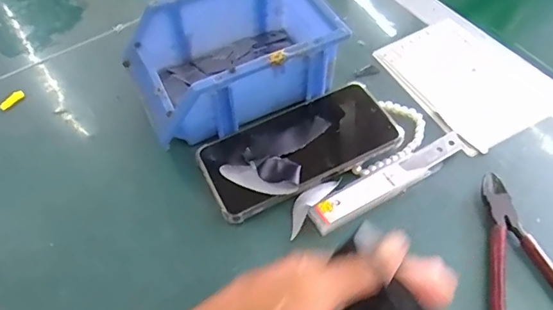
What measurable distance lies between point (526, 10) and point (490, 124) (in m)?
0.674

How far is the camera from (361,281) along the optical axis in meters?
0.225

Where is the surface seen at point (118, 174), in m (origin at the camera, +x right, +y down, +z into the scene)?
(-0.139, 0.017, 0.409)

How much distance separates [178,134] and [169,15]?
0.396 feet

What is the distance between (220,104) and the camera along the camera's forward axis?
0.382m

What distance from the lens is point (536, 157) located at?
0.405 meters

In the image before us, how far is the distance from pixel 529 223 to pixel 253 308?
26.4 centimetres

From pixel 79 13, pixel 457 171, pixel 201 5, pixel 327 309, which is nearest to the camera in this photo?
pixel 327 309

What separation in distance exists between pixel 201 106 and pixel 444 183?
8.28 inches

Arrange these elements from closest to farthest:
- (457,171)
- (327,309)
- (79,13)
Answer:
1. (327,309)
2. (457,171)
3. (79,13)

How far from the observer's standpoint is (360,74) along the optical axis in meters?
0.463

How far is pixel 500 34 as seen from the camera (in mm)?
948

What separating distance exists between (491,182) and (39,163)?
0.392 meters

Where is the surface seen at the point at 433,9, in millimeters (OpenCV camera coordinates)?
(179, -166, 528)

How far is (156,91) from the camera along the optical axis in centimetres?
39.4

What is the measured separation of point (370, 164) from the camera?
1.299 feet

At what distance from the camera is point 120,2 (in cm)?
55.4

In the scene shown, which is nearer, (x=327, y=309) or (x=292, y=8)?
(x=327, y=309)

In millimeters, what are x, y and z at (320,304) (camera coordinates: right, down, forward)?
(20, 70, 216)

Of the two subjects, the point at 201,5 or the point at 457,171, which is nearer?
the point at 457,171

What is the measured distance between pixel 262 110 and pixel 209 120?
0.051 metres

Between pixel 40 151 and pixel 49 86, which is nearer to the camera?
pixel 40 151

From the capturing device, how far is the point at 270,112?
426 millimetres
